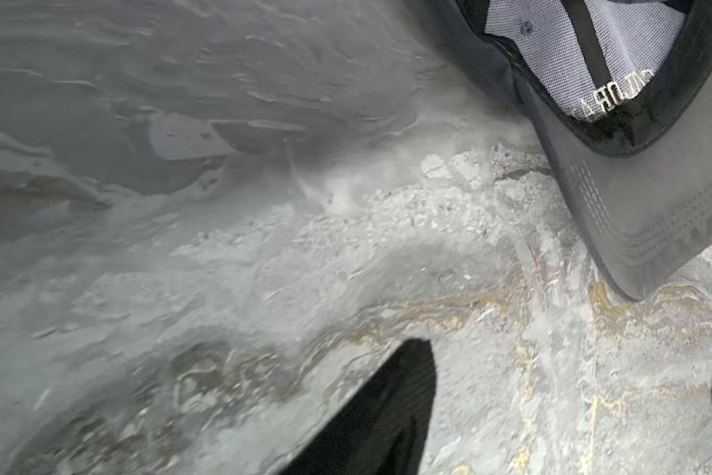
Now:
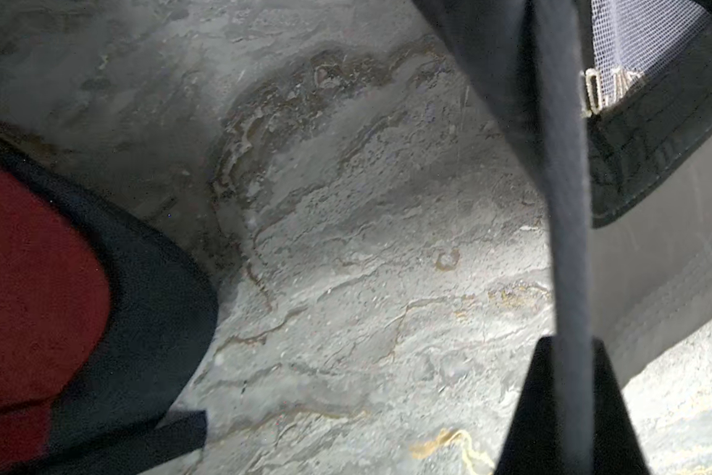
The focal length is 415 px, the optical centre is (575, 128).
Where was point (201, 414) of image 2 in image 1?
out of view
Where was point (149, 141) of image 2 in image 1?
out of view
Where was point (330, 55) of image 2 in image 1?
[205, 355]
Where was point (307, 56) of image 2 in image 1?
[165, 360]
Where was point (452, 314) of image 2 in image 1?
out of view
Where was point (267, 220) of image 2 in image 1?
out of view
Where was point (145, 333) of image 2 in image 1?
out of view
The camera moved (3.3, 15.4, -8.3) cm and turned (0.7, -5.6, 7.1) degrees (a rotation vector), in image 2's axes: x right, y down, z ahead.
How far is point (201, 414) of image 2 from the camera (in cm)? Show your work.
In image 1: out of view, so can't triangulate
Depth by eye: about 21.4 cm
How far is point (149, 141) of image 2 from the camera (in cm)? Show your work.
In image 1: out of view, so can't triangulate
Depth by eye: about 23.9 cm
